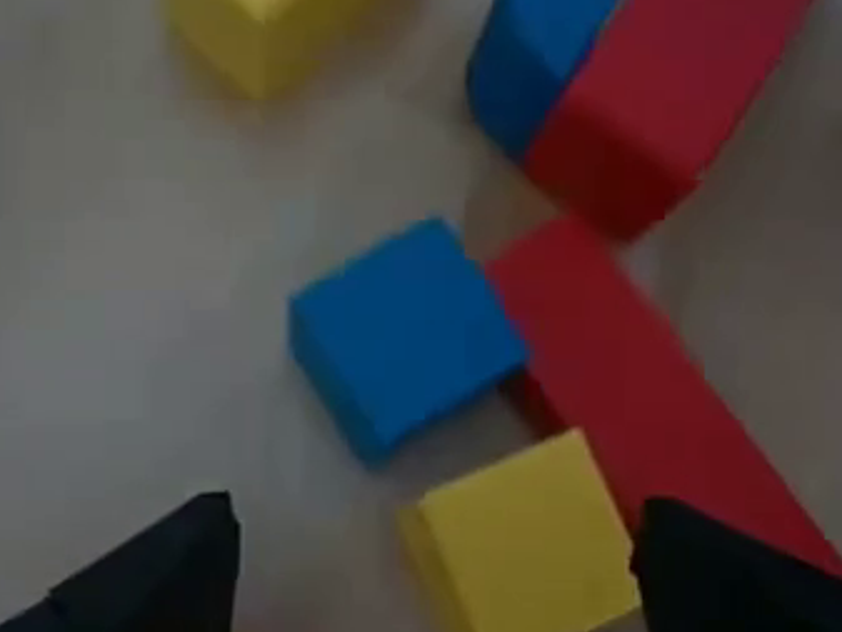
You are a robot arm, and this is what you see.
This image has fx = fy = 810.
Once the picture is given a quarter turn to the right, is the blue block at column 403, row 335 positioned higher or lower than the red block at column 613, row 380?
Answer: higher
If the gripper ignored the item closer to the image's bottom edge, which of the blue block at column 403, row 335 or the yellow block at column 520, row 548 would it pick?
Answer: the blue block
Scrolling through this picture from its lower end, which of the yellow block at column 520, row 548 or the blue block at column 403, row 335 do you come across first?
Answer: the yellow block
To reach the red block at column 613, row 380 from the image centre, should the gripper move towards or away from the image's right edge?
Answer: towards
